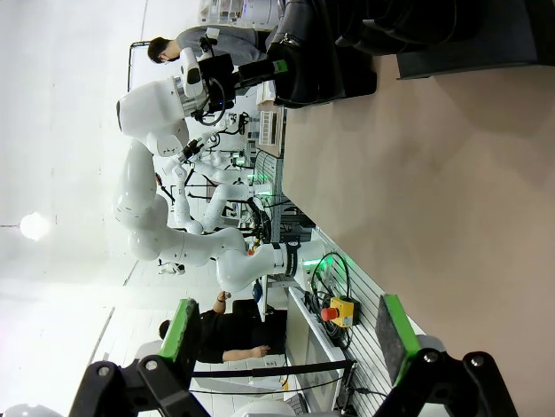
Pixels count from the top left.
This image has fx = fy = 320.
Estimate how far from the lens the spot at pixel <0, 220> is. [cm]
Approx. 377.4 cm
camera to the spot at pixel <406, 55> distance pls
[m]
Approx. 0.347 m
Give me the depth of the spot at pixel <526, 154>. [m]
Approx. 0.247 m
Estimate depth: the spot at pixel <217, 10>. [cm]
Approx. 409.7 cm
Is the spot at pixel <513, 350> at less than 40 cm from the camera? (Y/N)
Y
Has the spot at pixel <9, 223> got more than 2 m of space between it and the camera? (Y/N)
Y
